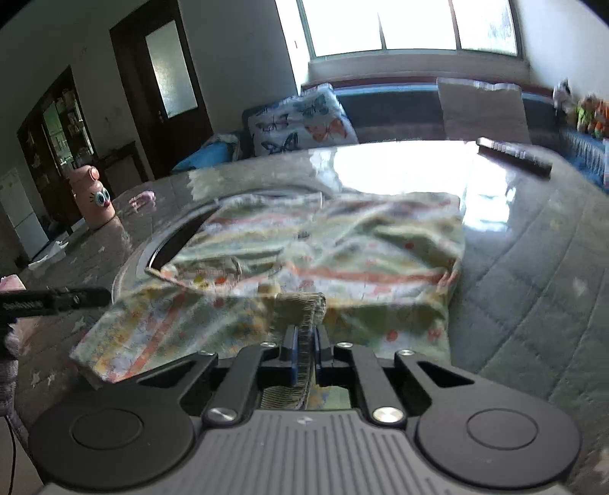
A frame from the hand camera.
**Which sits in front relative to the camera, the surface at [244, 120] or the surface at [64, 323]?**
the surface at [64, 323]

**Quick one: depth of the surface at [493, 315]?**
about 0.6 feet

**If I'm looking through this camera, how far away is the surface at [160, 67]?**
about 6.7 feet

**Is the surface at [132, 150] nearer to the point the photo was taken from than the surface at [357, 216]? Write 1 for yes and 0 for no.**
0

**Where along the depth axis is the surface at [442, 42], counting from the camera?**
about 5.7 feet

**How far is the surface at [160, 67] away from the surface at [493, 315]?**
about 10.4 feet

